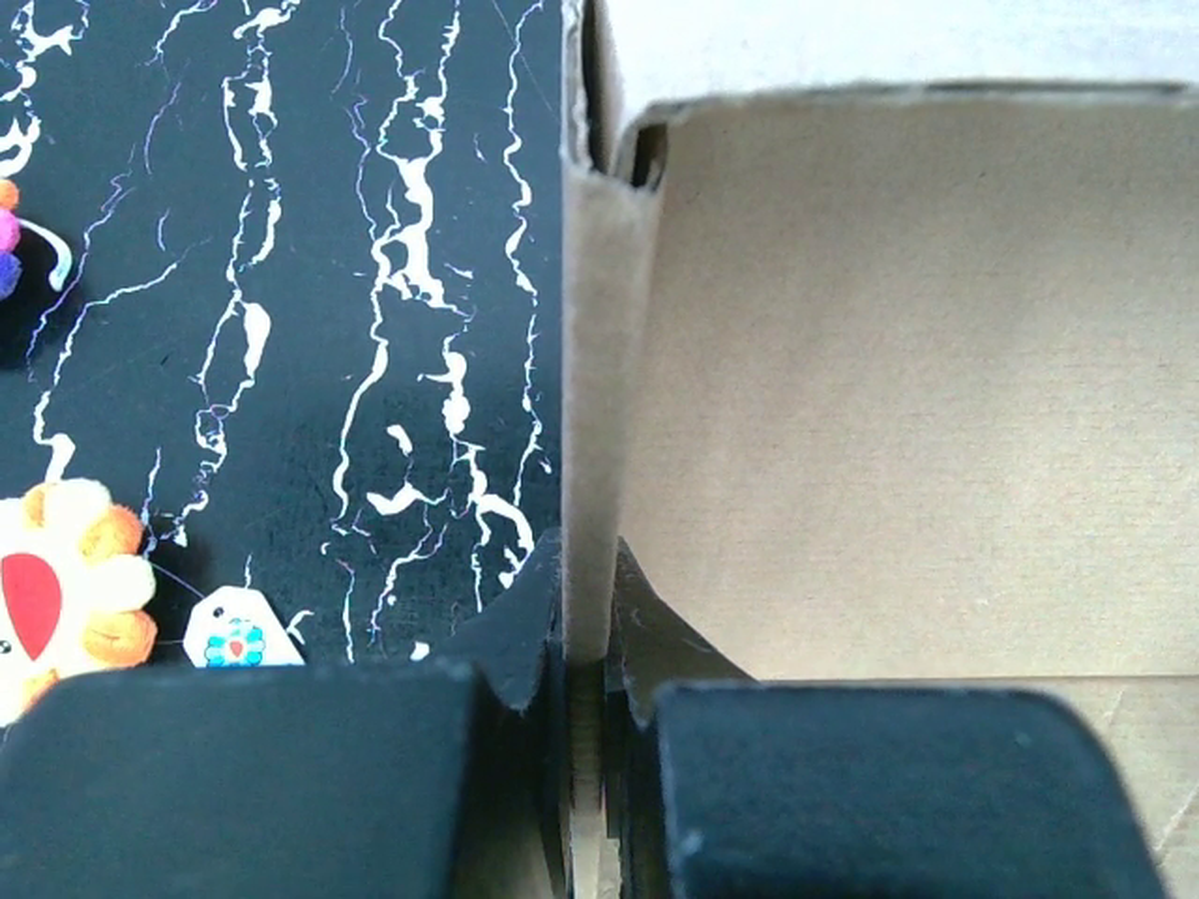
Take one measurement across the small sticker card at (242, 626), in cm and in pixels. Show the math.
Real size ≈ 2.8 cm
Edge pixels: (188, 626), (281, 626)
Size in pixels = 281 - 188 = 93 px
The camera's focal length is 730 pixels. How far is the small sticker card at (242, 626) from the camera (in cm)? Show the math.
Depth = focal length * real size / size in pixels = 730 * 2.8 / 93 = 22.0 cm
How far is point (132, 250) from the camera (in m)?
0.26
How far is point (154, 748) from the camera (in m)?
0.03
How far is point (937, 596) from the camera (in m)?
0.18
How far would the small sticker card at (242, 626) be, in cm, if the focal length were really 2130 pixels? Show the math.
Depth = focal length * real size / size in pixels = 2130 * 2.8 / 93 = 64.1 cm
